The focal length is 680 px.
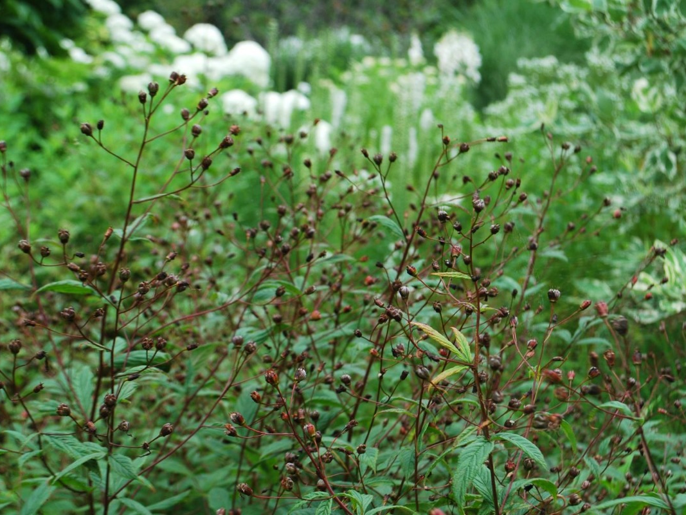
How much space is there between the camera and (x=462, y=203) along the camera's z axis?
388 cm

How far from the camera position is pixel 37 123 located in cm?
628

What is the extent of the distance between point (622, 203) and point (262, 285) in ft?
6.74

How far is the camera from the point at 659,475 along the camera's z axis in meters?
1.32

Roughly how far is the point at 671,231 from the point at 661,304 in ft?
5.67

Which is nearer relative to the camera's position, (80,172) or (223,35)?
(80,172)

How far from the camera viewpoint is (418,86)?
5.02 metres

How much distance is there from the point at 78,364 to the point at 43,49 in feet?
19.5

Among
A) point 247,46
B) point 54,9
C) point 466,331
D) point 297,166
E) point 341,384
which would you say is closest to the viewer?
point 341,384

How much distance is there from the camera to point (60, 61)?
275 inches

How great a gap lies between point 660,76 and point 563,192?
28.7 inches

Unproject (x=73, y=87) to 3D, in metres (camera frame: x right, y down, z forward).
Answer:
(-2.49, -1.57, 6.35)

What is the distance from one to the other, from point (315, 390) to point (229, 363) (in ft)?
2.23

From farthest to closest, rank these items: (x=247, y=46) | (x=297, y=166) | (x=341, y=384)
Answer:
(x=247, y=46), (x=297, y=166), (x=341, y=384)

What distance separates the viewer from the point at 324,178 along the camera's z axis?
1.68 metres

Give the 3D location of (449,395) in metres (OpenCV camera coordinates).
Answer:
(0.29, 0.37, 1.84)

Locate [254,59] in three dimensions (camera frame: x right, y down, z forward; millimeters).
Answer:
(-700, -1560, 5396)

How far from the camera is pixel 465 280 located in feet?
5.70

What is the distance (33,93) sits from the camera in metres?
6.19

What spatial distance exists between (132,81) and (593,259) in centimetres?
383

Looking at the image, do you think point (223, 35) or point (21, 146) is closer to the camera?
point (21, 146)

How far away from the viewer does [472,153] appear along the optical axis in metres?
4.71

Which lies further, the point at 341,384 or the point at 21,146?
the point at 21,146
